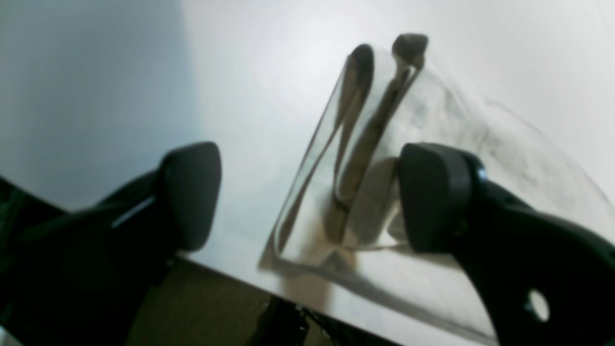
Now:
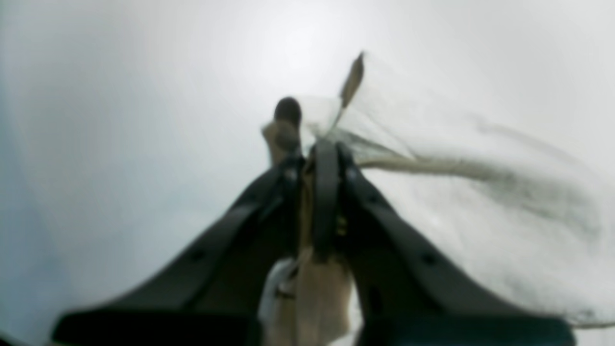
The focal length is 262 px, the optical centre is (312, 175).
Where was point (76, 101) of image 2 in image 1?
[238, 46]
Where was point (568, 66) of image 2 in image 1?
[559, 95]
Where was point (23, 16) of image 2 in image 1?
out of view
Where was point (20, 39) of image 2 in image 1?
out of view
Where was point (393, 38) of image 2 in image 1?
[443, 49]
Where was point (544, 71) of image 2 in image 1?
[542, 95]
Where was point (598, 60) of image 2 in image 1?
[581, 96]
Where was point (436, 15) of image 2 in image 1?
[473, 40]
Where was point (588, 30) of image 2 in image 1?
[575, 72]
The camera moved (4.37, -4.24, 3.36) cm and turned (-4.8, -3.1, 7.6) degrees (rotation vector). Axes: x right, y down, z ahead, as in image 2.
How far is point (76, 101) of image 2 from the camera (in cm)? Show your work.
In image 1: (238, 46)
Lens distortion: small
With the camera's turn undone = (238, 46) rotated by (4.8, 3.1, -7.6) degrees = (232, 30)
Disparity in x = 232 - 76 = 156 px
Pixels from centre = 232 - 312 = -80 px
Depth = (focal length * move right - pixels from centre * move ahead) / disparity = (262 * 4.37 - (-80) * 3.36) / 156 = (1144.94 - (-268.8)) / 156 = 1413.74 / 156 = 9.1 cm
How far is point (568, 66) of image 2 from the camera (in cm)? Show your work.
In image 1: (559, 95)
Lens distortion: small
With the camera's turn undone = (559, 95) rotated by (4.8, 3.1, -7.6) degrees = (581, 29)
Disparity in y = 29 - 66 = -37 px
Pixels from centre = 29 - 175 = -146 px
Depth = (focal length * move down - pixels from centre * move ahead) / disparity = (262 * (-4.24) - (-146) * 3.36) / (-37) = (-1110.88 - (-490.56)) / (-37) = -620.32 / (-37) = 16.8 cm
